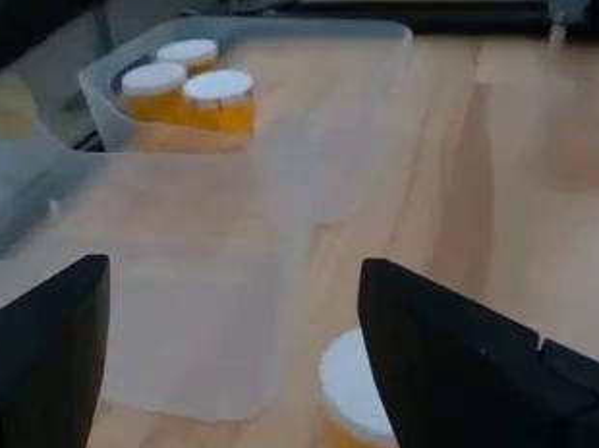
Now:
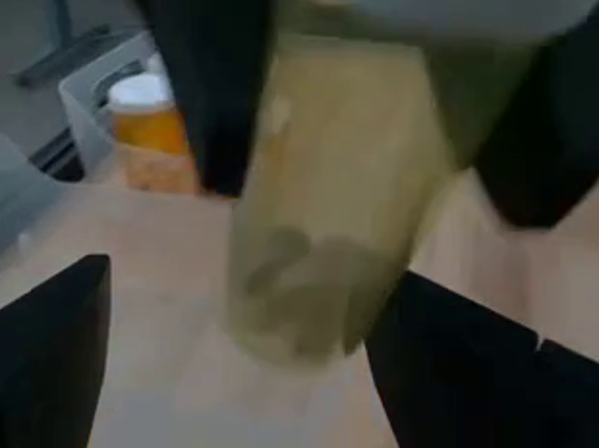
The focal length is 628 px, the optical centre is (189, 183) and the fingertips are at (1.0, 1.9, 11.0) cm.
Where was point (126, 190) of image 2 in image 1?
[141, 160]
